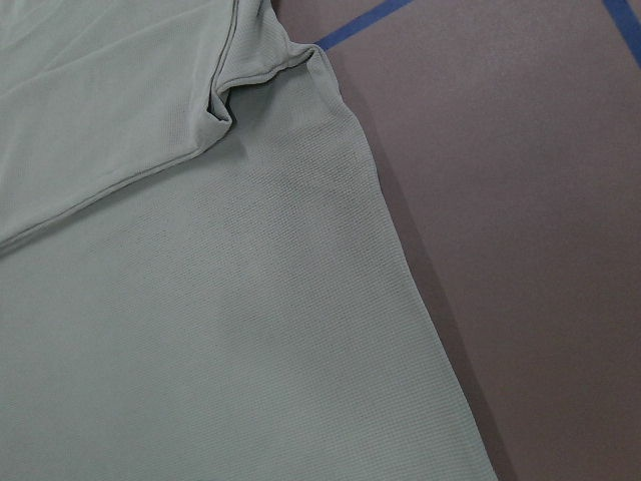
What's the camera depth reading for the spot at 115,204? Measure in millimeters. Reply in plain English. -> The depth at the spot at 115,204 is 371 millimeters.
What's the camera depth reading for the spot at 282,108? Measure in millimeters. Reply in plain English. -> The depth at the spot at 282,108 is 324 millimeters.
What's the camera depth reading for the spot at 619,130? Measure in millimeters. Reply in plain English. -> The depth at the spot at 619,130 is 242 millimeters.
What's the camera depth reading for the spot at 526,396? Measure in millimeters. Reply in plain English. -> The depth at the spot at 526,396 is 244 millimeters.
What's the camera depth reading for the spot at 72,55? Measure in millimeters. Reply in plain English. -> The depth at the spot at 72,55 is 416 millimeters.
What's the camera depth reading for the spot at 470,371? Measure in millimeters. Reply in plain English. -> The depth at the spot at 470,371 is 256 millimeters.
